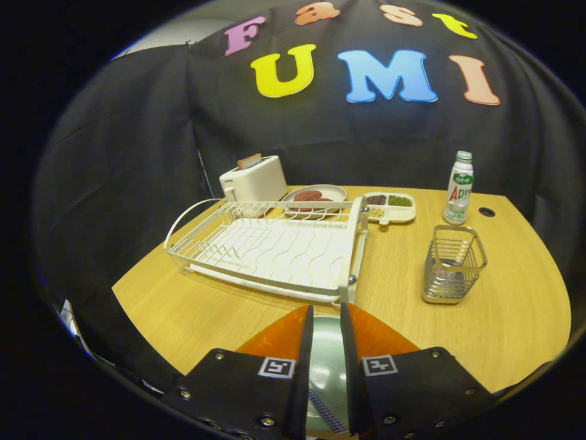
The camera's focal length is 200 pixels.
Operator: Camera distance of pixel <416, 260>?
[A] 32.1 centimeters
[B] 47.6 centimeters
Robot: [A] 32.1 centimeters
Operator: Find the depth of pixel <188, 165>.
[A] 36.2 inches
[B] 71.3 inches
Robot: [A] 36.2 inches
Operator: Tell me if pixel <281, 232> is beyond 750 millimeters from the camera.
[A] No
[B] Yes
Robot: [A] No
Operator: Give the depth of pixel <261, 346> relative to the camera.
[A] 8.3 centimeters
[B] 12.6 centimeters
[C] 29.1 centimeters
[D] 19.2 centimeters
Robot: [A] 8.3 centimeters
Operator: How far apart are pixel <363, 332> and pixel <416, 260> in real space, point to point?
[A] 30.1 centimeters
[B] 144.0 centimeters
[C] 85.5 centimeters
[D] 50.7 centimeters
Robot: [A] 30.1 centimeters
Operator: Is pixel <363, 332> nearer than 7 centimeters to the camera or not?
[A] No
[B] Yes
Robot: [A] No
